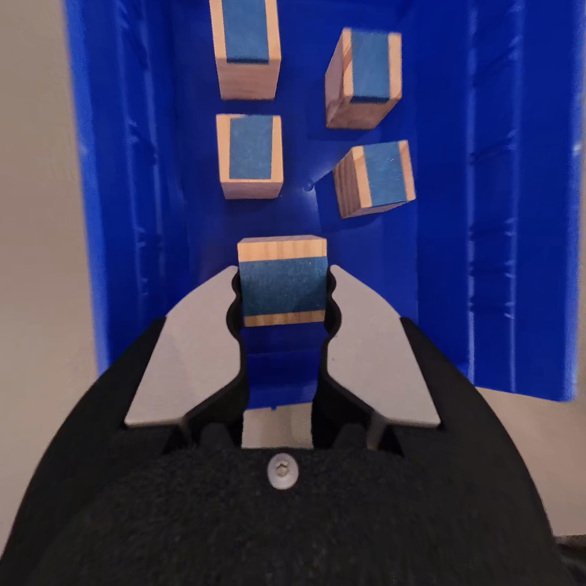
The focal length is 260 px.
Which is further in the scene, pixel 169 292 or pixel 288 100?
pixel 288 100

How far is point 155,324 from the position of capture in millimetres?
88

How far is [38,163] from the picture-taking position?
173mm

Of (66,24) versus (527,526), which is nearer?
(527,526)

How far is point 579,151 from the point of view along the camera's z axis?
0.122 m

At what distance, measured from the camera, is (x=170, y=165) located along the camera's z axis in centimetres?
16.1

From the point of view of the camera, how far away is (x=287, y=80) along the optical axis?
0.193 meters

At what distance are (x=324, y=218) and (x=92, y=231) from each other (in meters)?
0.154

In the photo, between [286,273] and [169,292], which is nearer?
[286,273]

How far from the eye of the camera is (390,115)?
20.8cm

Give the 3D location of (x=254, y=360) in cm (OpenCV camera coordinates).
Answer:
(-3.0, 5.1, 20.1)

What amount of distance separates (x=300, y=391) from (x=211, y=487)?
12.2 cm

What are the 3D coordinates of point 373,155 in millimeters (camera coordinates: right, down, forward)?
(52, -89, 169)

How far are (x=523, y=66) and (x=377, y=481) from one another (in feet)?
0.672

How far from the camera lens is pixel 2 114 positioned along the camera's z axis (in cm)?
16.6

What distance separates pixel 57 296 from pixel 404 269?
0.864 ft

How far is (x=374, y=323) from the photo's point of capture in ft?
0.297
